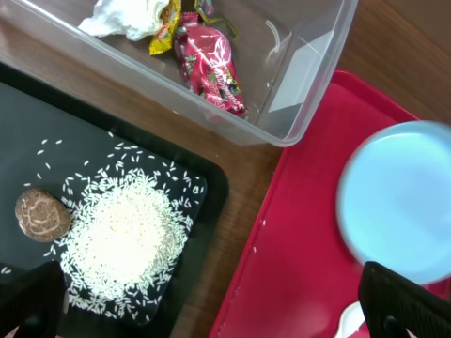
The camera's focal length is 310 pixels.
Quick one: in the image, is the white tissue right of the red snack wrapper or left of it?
left
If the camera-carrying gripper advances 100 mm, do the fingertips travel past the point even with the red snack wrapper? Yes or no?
no
